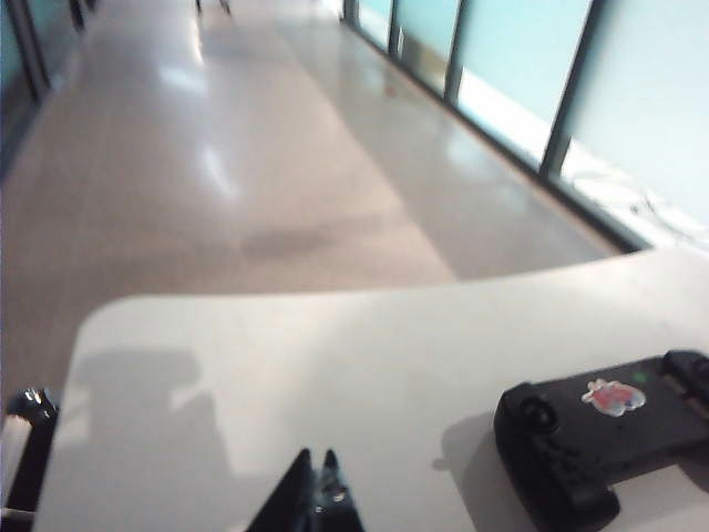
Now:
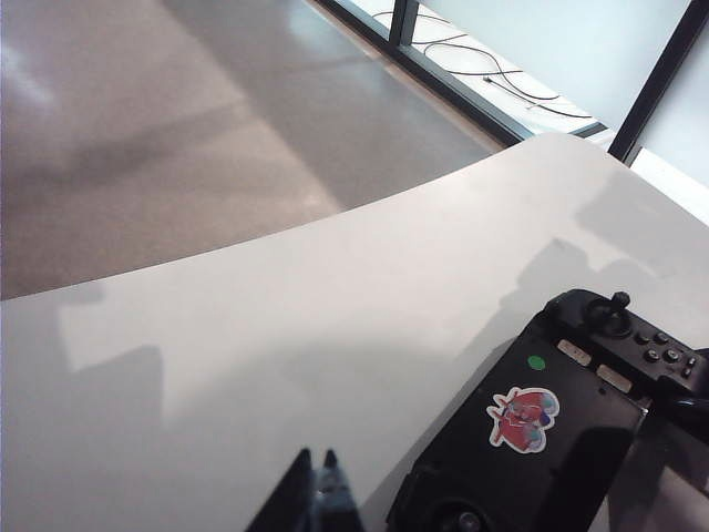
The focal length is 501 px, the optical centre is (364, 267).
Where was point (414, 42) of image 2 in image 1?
[563, 175]
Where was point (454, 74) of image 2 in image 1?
[599, 203]
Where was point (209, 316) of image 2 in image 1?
[396, 324]
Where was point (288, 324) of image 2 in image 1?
[447, 339]
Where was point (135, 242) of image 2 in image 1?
hidden
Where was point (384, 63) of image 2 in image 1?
[532, 189]
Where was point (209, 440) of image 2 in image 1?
[392, 392]
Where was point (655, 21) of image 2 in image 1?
out of view
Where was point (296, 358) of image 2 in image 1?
[451, 360]
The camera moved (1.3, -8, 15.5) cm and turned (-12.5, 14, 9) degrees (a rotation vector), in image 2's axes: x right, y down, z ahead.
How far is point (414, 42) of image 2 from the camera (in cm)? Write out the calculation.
Match in image 1: (563, 175)
Lens distortion: small
Without the rotation = (563, 175) rotated by (12.5, -14, -9) degrees = (415, 43)
Parallax in x = 415 - 414 = 1 px, too small to triangulate
Depth by eye ≈ 215.4 cm
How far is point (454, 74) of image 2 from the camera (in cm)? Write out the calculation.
Match in image 1: (599, 203)
Lens distortion: small
Without the rotation = (599, 203) rotated by (12.5, -14, -9) degrees = (451, 70)
Parallax in y = 70 - 74 = -4 px, too small to triangulate
Depth by eye ≈ 201.8 cm
